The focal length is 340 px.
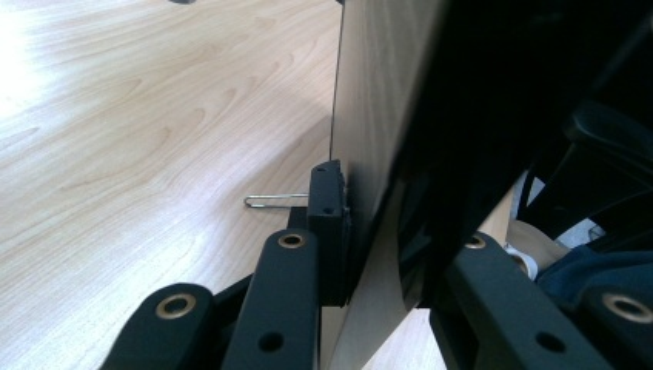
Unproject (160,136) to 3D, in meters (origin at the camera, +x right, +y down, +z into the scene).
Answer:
(-0.148, -0.044, 0.299)

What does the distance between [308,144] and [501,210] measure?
0.263 meters

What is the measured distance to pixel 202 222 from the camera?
26.8 centimetres

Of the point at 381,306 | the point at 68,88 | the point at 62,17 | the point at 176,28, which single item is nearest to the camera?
the point at 381,306

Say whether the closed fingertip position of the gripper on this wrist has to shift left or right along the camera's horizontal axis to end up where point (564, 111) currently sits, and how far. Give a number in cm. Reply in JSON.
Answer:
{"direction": "right", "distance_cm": 1.9}

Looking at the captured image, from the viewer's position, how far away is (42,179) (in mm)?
241

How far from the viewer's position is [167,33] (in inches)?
14.89

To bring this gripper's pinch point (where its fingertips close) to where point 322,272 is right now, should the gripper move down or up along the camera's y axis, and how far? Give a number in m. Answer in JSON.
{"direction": "down", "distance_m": 0.020}

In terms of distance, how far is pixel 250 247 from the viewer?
0.889ft

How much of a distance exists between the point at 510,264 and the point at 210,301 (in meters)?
0.060

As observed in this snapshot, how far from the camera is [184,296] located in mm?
62

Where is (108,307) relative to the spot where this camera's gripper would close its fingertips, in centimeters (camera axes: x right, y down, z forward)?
(-15.0, 7.7, 10.2)

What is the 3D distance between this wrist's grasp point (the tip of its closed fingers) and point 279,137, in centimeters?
25.2

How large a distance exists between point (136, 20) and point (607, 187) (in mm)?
615

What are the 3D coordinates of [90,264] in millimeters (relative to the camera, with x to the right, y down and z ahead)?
(-159, 53, 223)

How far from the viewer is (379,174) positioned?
0.195 ft

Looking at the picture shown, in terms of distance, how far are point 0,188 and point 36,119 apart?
2.62 inches

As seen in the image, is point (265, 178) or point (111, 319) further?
point (265, 178)

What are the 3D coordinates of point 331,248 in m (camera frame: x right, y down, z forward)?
(0.001, 0.016, 0.083)

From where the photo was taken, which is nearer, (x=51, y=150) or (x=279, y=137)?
(x=51, y=150)

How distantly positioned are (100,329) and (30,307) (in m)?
0.041

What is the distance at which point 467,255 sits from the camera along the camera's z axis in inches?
2.84

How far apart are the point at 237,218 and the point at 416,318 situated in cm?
17.7

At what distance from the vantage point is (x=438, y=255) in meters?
0.065

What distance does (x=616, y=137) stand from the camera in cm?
39.1

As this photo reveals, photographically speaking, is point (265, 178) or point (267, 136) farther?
point (267, 136)

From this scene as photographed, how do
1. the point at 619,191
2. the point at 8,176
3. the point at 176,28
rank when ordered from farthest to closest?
the point at 619,191 → the point at 176,28 → the point at 8,176
